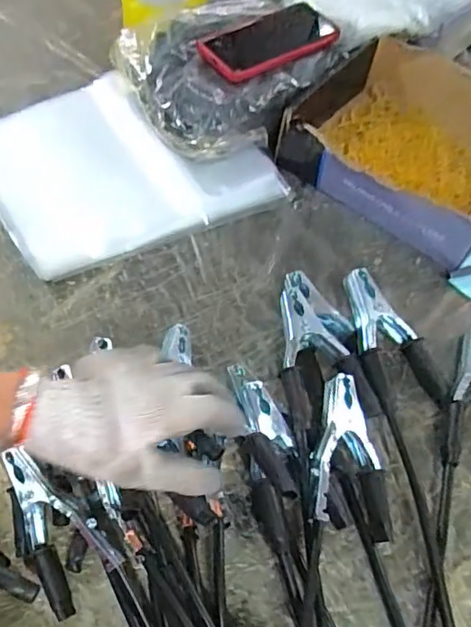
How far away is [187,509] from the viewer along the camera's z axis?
36.6cm

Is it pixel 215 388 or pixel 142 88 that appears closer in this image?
pixel 215 388

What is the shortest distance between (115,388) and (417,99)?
57.4cm

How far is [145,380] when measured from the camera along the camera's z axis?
34.2cm

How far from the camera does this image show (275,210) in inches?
25.86

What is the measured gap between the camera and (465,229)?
0.603m

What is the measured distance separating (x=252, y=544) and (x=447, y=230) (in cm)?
37.9

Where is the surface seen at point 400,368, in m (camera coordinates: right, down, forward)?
(0.162, 0.062, 0.565)

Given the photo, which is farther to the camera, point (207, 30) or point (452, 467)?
point (207, 30)

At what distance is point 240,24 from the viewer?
71.2cm

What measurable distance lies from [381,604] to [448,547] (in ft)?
0.265

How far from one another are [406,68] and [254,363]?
0.419 metres

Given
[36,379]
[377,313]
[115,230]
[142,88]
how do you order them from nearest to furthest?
[36,379] → [377,313] → [115,230] → [142,88]

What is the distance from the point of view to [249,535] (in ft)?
1.488

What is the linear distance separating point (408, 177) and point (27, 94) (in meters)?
0.495

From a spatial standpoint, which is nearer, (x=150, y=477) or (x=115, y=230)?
(x=150, y=477)

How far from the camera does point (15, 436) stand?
292 mm

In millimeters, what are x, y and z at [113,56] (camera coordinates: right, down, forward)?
(-159, -311, 714)

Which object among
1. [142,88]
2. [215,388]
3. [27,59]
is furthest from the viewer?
[27,59]

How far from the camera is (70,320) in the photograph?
21.98 inches

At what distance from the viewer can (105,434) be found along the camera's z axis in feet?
1.018

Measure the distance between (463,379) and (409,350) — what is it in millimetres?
54

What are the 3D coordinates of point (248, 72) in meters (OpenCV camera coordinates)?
(0.007, -0.260, 0.661)
